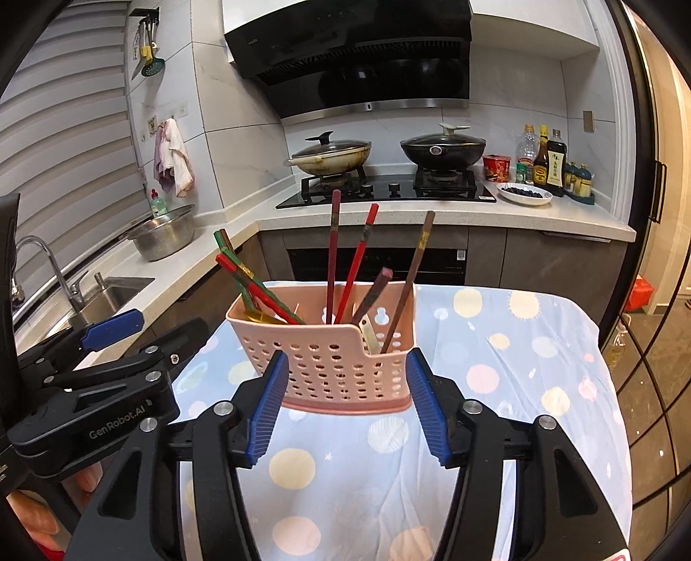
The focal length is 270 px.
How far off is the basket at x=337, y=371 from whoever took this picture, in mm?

About 257 mm from the camera.

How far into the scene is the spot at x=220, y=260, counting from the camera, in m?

The spot at x=220, y=260 sits about 0.213 m away.

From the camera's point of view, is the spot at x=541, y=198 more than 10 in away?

yes

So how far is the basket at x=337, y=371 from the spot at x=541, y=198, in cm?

Around 76.8 cm, point to point.

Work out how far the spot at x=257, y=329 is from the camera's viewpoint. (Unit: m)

I'd say 0.241 m.

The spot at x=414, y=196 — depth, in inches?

I'd say 31.9 in.

